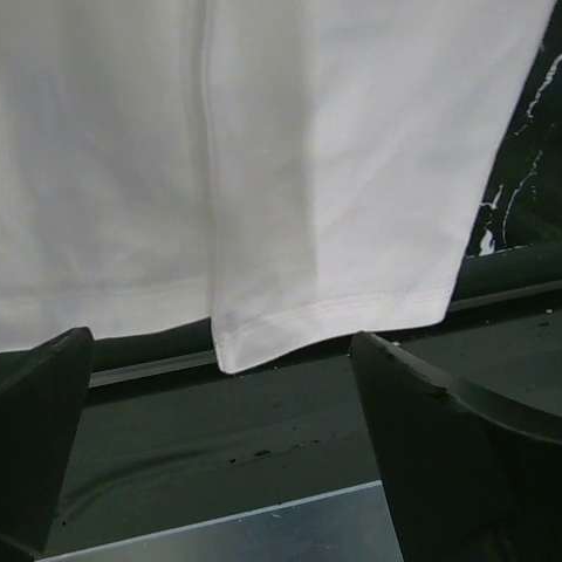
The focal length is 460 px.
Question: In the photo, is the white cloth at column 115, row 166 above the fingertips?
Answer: Yes.

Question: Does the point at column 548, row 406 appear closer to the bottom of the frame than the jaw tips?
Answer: Yes.

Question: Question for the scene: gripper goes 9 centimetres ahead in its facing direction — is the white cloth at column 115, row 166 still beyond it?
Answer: No

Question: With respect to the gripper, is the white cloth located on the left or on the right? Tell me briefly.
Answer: The white cloth is positioned to the gripper's left.

